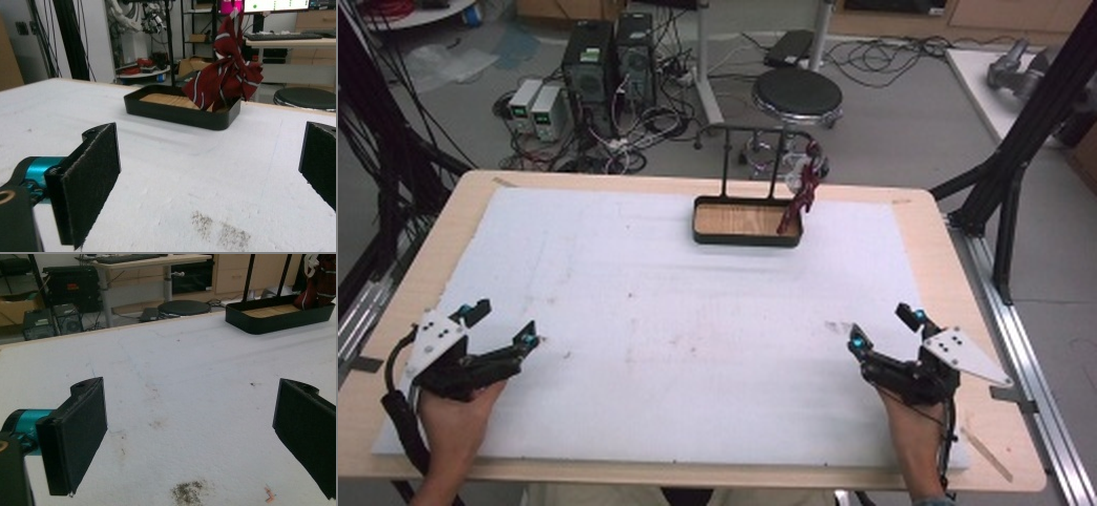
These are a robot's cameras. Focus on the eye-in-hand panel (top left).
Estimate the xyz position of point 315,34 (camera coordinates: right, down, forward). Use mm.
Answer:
(933, -575, 1365)

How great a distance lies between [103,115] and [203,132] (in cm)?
19.4

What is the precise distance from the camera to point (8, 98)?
1.867 feet

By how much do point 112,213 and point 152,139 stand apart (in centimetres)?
13.9

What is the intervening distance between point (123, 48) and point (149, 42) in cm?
46.7

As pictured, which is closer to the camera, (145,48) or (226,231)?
(226,231)

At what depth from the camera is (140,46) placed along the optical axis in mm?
3215

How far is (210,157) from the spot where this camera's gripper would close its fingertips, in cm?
17.6

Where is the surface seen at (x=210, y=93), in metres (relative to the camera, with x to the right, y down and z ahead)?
(0.064, -0.049, 0.337)

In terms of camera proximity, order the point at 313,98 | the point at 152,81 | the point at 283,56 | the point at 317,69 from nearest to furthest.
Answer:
the point at 313,98
the point at 317,69
the point at 283,56
the point at 152,81

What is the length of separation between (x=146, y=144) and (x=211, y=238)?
168 millimetres

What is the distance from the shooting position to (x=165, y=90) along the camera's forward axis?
477 mm

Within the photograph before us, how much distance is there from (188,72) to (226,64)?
2.57 metres

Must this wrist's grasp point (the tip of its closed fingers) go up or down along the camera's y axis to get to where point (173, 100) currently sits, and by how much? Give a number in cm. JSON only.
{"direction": "up", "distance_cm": 5.7}

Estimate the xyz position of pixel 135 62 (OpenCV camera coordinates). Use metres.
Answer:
(-0.446, -0.870, 3.170)

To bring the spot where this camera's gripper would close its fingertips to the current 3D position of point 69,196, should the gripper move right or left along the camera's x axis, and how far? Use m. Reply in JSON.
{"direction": "left", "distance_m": 0.045}

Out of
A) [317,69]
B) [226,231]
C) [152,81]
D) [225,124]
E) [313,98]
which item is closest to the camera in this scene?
[226,231]

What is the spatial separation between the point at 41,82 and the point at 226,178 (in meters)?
0.65

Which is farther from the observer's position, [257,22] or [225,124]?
[257,22]

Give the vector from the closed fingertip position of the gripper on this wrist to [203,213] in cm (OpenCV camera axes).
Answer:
(1.4, 7.2, 9.1)

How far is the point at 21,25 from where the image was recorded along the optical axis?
203.0 cm

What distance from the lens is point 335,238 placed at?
0.17 m

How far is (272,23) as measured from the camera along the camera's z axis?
2517 mm

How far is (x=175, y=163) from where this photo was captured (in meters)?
0.28

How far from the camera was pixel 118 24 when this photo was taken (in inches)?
110.92

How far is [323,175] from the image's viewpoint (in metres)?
0.09

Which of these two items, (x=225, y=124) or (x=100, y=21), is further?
(x=100, y=21)
